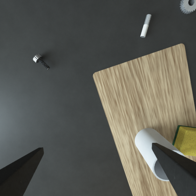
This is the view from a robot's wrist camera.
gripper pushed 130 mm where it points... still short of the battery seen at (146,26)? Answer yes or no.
yes
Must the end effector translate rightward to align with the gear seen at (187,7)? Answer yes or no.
yes
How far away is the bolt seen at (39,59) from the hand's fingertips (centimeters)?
Approximately 23.6 cm.
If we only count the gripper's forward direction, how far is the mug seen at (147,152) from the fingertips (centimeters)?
About 13.8 cm.
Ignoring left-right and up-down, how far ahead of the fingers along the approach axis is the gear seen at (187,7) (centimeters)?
Still 20.6 cm.
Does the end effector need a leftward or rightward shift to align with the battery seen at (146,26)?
From what I can see, right.
